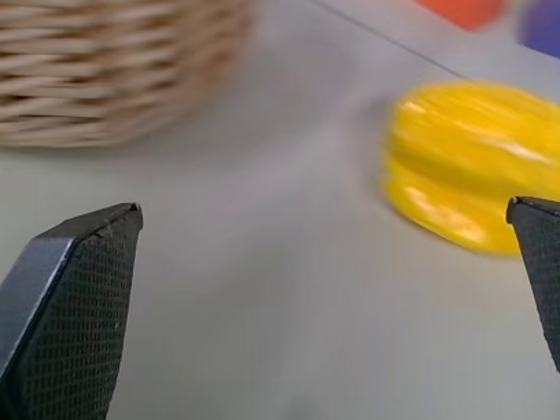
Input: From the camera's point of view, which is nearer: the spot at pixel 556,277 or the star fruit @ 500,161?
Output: The spot at pixel 556,277.
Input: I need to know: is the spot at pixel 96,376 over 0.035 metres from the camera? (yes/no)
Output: Yes.
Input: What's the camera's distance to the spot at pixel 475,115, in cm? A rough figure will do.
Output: Approximately 20 centimetres.
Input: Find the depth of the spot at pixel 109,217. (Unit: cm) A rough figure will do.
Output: Approximately 9 centimetres.
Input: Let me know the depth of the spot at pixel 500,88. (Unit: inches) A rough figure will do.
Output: Approximately 8 inches.
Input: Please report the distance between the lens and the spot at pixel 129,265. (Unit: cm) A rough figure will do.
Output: Approximately 10 centimetres.
